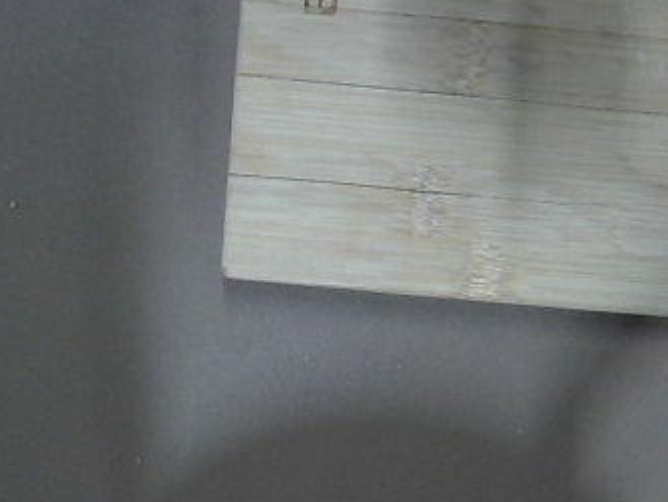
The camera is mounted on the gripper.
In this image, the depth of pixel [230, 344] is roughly 32 centimetres.
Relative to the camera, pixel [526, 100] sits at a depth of 29 centimetres.
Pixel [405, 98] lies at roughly 29 centimetres from the camera.
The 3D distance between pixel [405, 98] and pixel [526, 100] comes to 4 centimetres.
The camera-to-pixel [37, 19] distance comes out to 30 centimetres.
